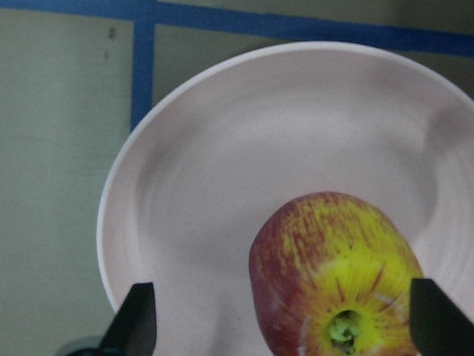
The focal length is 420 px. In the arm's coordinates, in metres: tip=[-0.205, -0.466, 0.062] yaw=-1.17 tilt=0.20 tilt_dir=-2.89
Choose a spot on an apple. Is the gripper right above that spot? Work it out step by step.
Apple: pixel (339, 274)
Spot straight below the gripper: (278, 290)
Error right in the picture ≈ 0.021 m
Error up in the picture ≈ 0.014 m
Picture right, in the arm's axes = (cos(yaw), sin(yaw)) = (cos(-1.17), sin(-1.17)) = (0.390, -0.921)
Picture up, in the arm's axes = (-sin(yaw), cos(yaw)) = (0.921, 0.390)
Move = error right · picture right + error up · picture up = 0.021 · (0.390, -0.921) + 0.014 · (0.921, 0.390) = (0.021, -0.014) m
New position = tip + move = (-0.205, -0.466) + (0.021, -0.014) = (-0.184, -0.480) m
Length of the move = √(0.021² + (-0.014)²) = 0.025 m
Lined up (within 0.02 m)? 0.025 ≥ 0.02, so no
